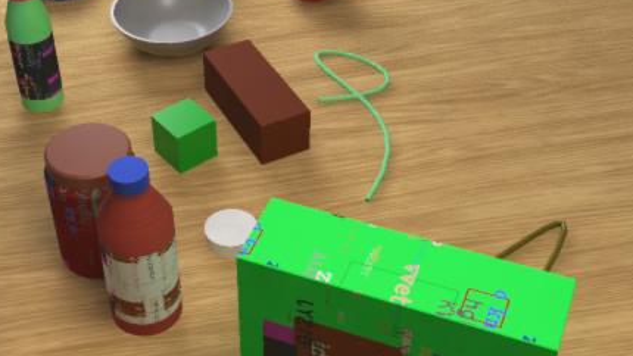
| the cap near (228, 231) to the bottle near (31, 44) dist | 28 centimeters |
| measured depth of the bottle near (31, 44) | 98 centimeters |
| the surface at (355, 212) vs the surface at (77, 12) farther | the surface at (77, 12) |
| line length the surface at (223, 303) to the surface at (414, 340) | 24 centimeters |
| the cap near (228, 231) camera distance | 89 centimeters |
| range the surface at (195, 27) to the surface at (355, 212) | 34 centimeters |
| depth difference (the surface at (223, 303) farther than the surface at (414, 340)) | 19 centimeters |
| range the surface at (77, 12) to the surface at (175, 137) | 31 centimeters |
